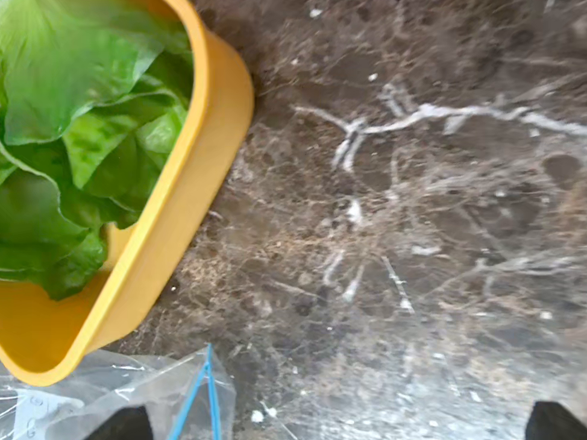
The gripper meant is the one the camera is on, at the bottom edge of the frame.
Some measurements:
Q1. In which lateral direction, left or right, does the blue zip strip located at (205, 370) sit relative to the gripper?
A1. left

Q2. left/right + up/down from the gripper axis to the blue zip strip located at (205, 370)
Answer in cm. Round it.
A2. left 10 centimeters and down 14 centimeters

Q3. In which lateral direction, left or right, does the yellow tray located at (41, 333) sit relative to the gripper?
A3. left

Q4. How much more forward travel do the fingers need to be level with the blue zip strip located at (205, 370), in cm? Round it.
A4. 14 centimeters

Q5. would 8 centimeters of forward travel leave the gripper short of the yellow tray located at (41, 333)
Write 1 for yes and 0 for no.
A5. 1

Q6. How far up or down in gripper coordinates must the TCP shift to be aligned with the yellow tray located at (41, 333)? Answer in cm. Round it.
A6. down 12 centimeters

